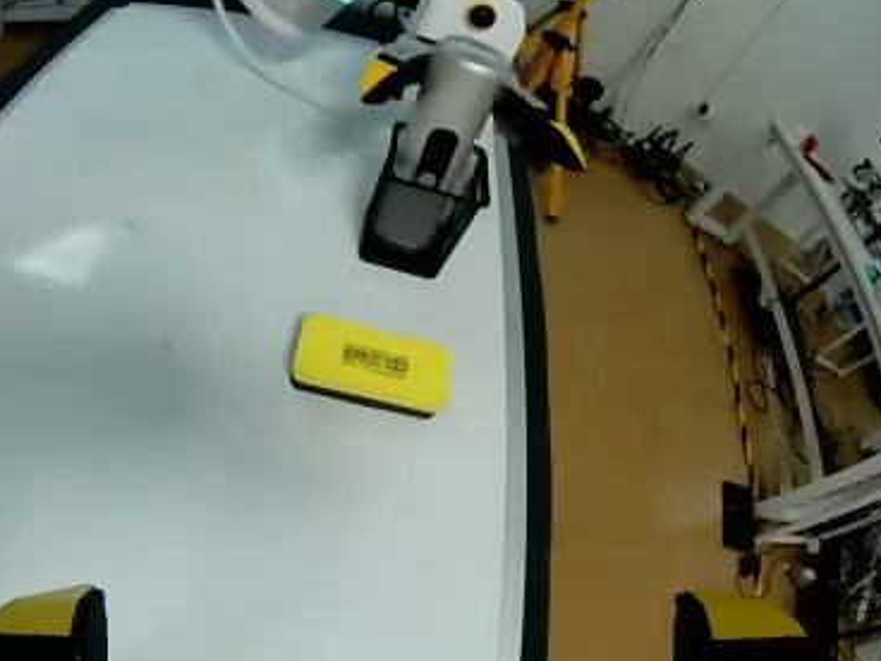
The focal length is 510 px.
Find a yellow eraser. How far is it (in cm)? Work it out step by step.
Pixel: (343, 358)
Endpoints: (295, 347), (449, 385)
Span in pixels = sqrt((449 - 295)**2 + (385 - 347)**2) = 159 px
Actual span ~ 10.9 cm
Distance = focal length * actual span / span in pixels = 510 * 10.9 / 159 = 35.0 cm
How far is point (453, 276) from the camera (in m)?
0.438
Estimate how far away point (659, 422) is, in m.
1.505
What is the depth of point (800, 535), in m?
1.395
